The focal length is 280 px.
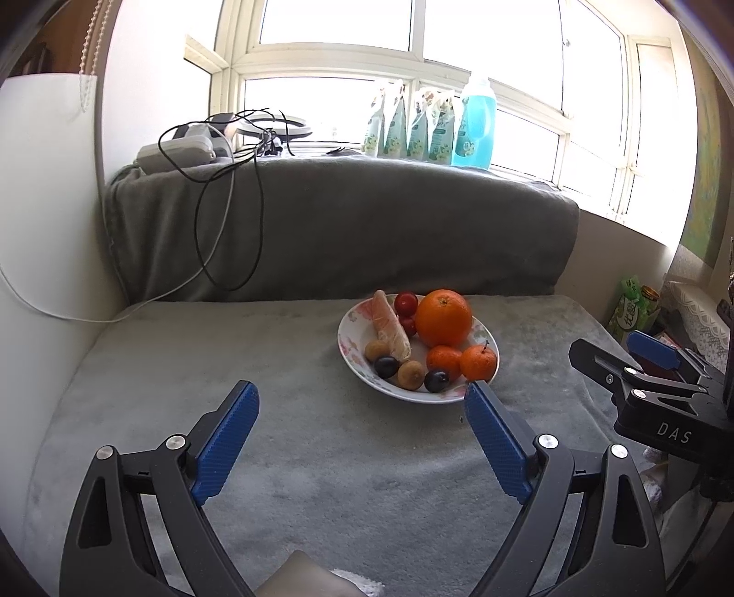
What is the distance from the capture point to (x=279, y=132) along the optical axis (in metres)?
0.647

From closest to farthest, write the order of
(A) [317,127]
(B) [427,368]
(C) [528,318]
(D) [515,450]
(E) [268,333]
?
(D) [515,450]
(B) [427,368]
(E) [268,333]
(C) [528,318]
(A) [317,127]

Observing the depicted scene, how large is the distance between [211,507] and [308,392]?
0.480ft

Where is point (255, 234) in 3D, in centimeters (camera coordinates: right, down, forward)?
(-14.4, -9.6, 35.6)

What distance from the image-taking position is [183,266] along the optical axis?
35.7cm

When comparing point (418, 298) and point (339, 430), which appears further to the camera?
point (418, 298)

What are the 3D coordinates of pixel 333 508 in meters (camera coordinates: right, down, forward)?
(-0.021, 0.148, 0.167)

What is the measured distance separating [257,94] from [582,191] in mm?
1760

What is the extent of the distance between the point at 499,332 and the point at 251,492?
1.167 feet

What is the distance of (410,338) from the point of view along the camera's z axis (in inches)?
13.32

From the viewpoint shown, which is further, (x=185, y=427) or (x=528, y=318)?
(x=528, y=318)

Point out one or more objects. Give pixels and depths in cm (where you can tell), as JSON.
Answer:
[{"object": "floral white plate", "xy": [350, 340], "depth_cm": 29.9}, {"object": "white board", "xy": [41, 229]}, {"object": "blanket-covered backrest", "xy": [344, 229], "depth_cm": 37.6}, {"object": "pale sweet potato", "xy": [390, 323], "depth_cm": 31.0}]

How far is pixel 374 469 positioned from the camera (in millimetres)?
199

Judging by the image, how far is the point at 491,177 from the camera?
0.376 meters

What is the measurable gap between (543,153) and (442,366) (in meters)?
1.463

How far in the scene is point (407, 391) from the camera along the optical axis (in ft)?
0.824

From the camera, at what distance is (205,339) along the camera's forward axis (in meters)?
0.307

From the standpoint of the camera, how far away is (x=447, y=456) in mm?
209
